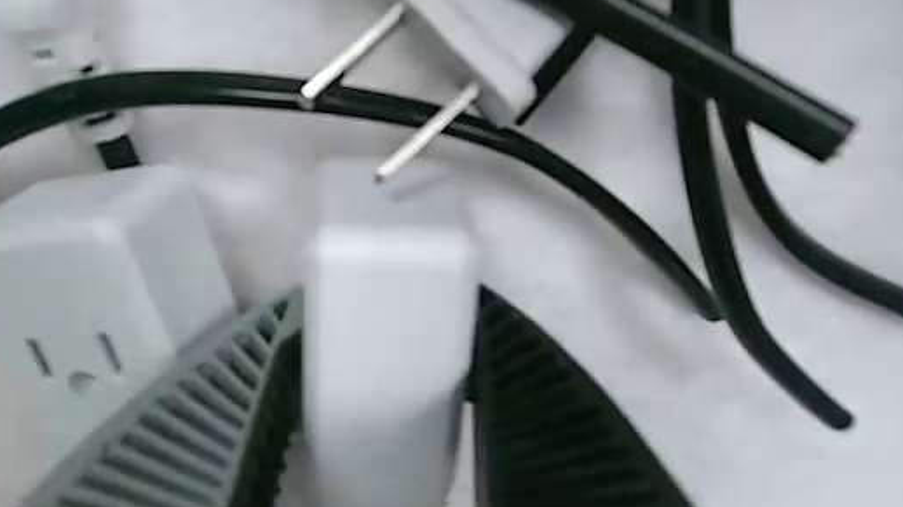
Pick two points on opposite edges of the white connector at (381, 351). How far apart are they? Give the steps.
Physical size ~ 2.1 cm
Edge pixels: (303, 349), (469, 355)
Apparent size = sqrt((469 - 303)**2 + (355 - 349)**2) = 166 px
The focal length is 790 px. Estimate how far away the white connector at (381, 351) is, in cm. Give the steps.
Distance from the camera = focal length * physical size / apparent size = 790 * 2.1 / 166 = 10.0 cm
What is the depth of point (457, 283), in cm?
9.6
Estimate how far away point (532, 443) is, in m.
0.093
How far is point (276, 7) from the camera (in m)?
0.113
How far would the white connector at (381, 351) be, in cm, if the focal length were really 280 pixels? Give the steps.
Distance from the camera = focal length * physical size / apparent size = 280 * 2.1 / 166 = 3.5 cm
